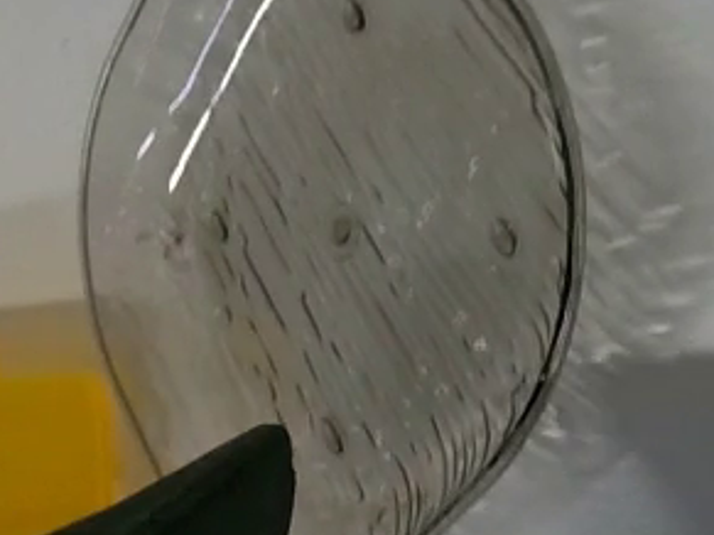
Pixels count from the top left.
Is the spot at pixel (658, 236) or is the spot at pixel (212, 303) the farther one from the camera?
The spot at pixel (212, 303).
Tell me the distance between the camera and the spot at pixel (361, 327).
20.5 cm from the camera.
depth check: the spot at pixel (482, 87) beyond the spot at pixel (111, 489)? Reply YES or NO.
NO
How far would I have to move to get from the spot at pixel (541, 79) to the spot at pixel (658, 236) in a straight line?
Approximately 3.5 cm.
